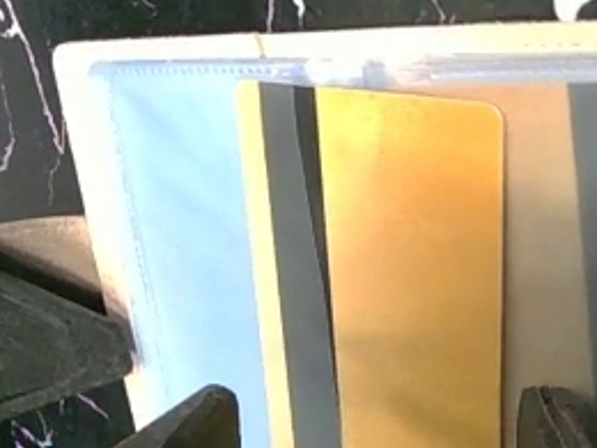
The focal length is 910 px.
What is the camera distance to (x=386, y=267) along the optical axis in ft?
0.520

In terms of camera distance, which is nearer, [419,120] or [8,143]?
[419,120]

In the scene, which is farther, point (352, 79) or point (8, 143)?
point (8, 143)

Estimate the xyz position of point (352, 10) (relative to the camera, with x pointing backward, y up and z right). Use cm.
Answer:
(-15.8, 3.6, 1.0)

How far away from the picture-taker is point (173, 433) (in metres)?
0.117

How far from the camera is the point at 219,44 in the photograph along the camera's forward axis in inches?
6.95

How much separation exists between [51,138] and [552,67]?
0.133 meters

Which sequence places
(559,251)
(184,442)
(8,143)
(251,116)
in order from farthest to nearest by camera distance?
1. (8,143)
2. (251,116)
3. (559,251)
4. (184,442)

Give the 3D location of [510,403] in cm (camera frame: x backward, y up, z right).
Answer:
(-15.0, -3.1, 3.6)

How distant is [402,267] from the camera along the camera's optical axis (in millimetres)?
156

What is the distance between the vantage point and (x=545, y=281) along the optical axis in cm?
13.9

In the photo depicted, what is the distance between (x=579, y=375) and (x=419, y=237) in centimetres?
3.5

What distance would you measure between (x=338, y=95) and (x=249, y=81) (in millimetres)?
21

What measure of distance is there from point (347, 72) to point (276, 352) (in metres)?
0.060

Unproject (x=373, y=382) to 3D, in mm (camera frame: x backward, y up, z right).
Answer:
(-168, -30, 14)

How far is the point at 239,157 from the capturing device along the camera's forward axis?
0.574 feet

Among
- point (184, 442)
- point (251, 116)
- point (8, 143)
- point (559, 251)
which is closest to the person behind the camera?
point (184, 442)

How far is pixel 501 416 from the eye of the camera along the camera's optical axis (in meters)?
0.152

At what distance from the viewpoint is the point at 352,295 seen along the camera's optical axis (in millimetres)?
165

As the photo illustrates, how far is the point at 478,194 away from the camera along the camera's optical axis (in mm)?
143

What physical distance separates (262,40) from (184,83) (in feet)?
0.064

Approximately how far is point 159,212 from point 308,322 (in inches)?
1.64
